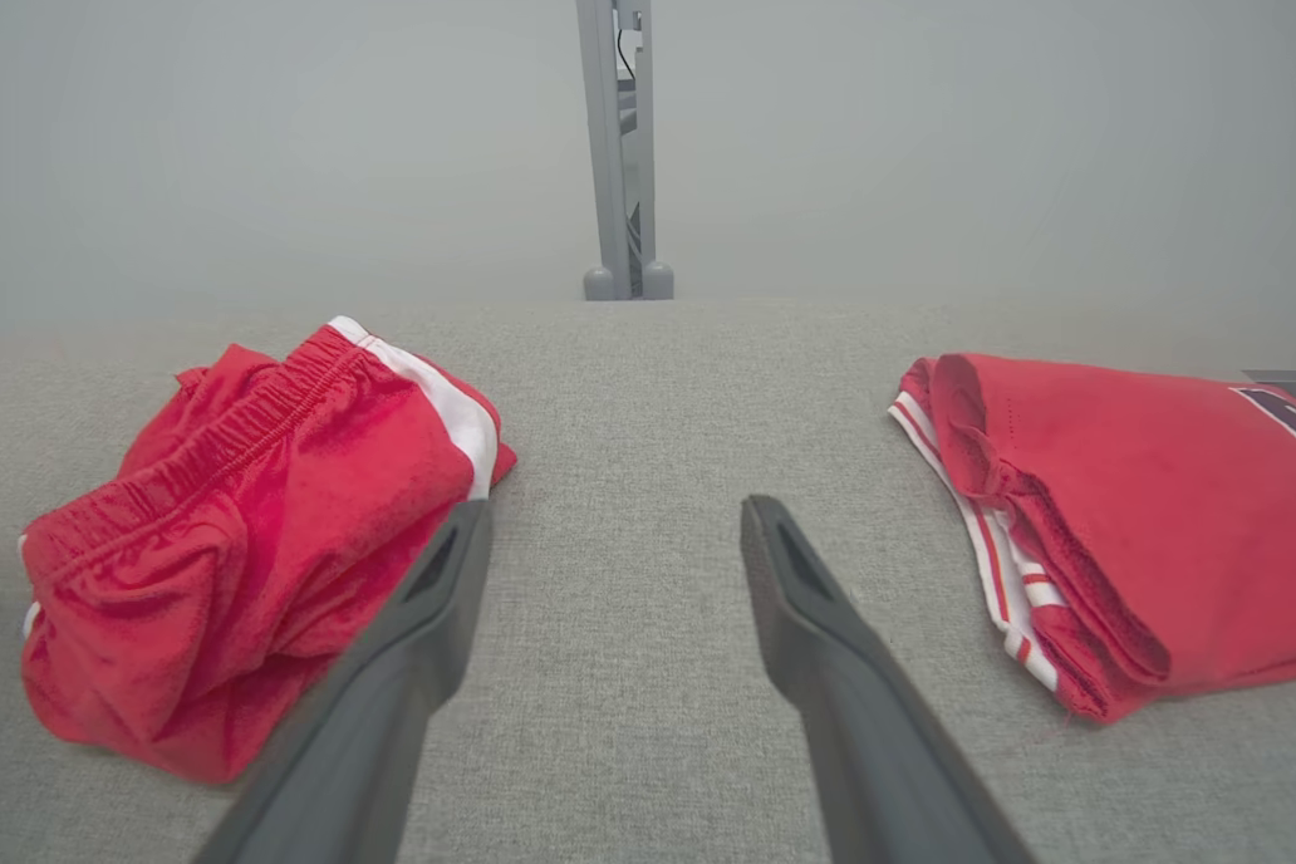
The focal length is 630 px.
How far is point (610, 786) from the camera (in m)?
0.20
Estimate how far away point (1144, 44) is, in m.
0.62
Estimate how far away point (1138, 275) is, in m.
0.79
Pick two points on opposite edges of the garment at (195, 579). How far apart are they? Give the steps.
Physical span ≈ 17.3 cm
Opposite edges: (58, 735), (399, 350)
Span in pixels = √((399 - 58)² + (735 - 350)²) = 514 px
